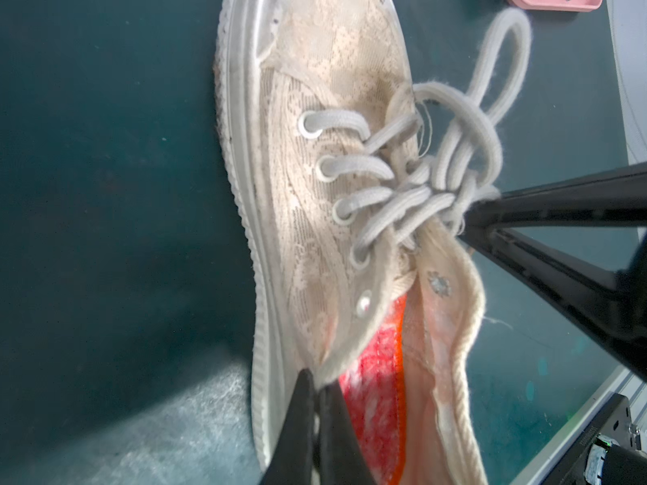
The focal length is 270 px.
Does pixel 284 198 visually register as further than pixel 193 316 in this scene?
No

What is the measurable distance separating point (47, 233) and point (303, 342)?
101mm

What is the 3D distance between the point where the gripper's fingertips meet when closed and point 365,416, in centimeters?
2.0

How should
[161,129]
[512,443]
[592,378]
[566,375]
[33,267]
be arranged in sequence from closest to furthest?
[33,267] < [161,129] < [512,443] < [566,375] < [592,378]

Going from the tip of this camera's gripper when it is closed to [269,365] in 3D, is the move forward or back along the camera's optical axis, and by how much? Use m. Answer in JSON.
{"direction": "forward", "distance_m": 0.027}

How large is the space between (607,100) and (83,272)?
55.9 centimetres

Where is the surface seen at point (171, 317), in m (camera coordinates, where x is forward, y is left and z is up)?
(0.116, 0.066, -0.030)

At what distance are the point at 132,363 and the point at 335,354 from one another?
0.284 ft

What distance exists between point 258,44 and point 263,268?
76 millimetres

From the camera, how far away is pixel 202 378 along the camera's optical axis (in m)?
0.122

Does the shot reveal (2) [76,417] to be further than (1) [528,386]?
No

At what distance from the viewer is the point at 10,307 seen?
0.303ft

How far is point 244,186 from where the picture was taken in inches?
4.02

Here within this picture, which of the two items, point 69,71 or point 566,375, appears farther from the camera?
point 566,375

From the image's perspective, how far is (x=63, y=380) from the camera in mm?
99

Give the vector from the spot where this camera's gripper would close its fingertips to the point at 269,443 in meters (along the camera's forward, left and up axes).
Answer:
(0.033, 0.023, -0.040)

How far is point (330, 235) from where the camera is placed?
0.099 metres

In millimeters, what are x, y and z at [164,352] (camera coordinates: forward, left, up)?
(115, 68, -44)

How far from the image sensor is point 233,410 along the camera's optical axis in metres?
0.127

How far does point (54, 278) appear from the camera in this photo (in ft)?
0.322

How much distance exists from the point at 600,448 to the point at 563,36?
41.3 cm

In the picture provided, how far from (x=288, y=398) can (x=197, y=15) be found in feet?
0.529

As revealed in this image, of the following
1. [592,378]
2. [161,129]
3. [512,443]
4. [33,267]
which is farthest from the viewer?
[592,378]

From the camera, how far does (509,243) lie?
0.120 m

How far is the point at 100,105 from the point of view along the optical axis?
10.5 cm

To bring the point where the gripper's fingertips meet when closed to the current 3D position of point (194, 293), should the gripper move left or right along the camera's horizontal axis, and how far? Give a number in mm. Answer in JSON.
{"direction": "left", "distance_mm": 56}

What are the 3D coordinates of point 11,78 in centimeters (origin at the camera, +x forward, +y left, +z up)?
(9.3, 11.3, 5.5)
